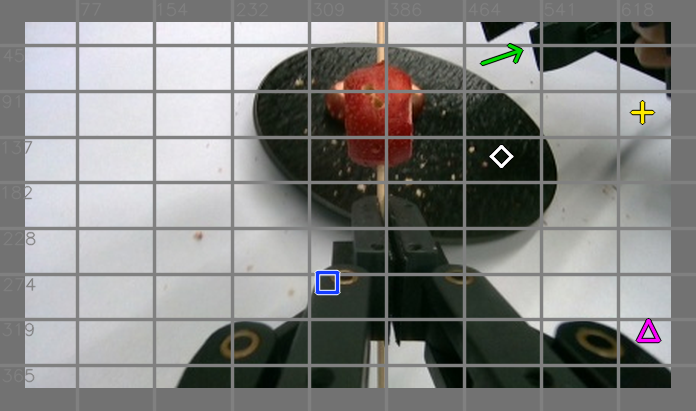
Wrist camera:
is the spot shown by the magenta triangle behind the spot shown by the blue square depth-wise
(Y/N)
Y
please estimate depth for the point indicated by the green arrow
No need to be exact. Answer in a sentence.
From the viewpoint of this photo, the point indicated by the green arrow is 41 centimeters away.
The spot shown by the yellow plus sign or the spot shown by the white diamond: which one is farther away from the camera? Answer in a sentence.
As for the spot shown by the yellow plus sign and the spot shown by the white diamond, the farther away is the spot shown by the yellow plus sign.
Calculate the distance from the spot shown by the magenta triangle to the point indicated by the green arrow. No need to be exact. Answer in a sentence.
The distance of the spot shown by the magenta triangle from the point indicated by the green arrow is about 35 centimeters.
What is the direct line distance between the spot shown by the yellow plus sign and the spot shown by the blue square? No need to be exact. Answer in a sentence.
The distance of the spot shown by the yellow plus sign from the spot shown by the blue square is about 44 centimeters.
